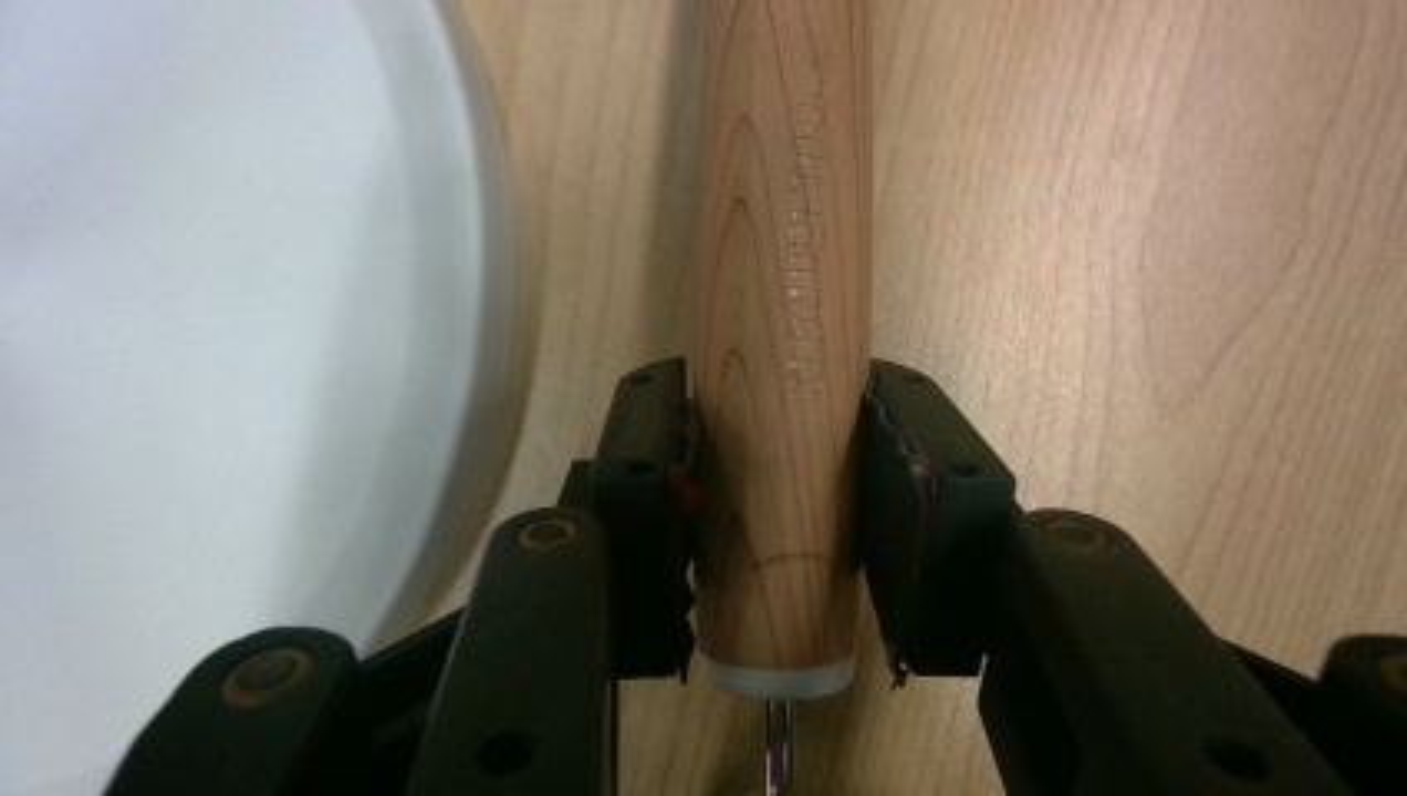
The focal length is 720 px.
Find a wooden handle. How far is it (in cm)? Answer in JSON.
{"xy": [784, 290], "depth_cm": 7.6}
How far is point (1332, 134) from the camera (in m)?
0.106
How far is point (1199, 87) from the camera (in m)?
0.108
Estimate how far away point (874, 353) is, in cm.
11.5
